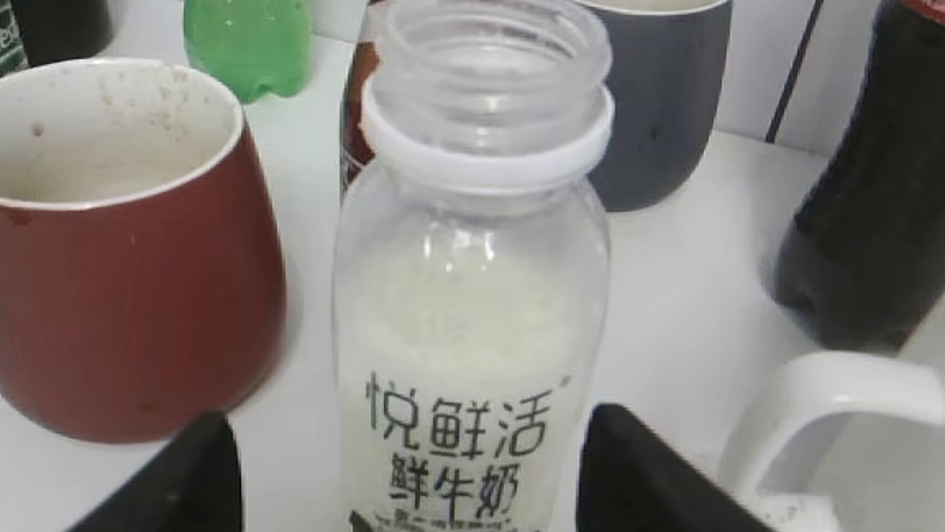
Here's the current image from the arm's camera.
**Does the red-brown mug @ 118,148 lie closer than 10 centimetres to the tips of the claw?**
No

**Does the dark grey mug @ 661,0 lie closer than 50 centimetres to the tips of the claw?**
Yes

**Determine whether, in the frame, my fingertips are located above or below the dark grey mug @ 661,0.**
Below

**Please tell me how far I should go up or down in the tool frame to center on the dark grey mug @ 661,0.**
5.0 centimetres up

